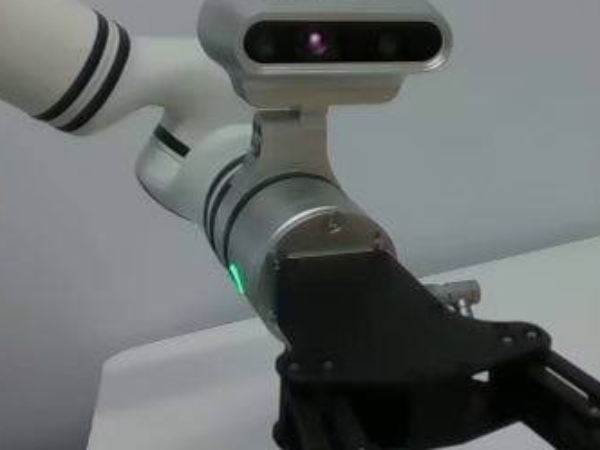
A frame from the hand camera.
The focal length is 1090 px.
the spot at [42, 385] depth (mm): 885
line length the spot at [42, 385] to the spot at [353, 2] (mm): 572
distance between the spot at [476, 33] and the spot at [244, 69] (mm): 520
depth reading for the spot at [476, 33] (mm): 870
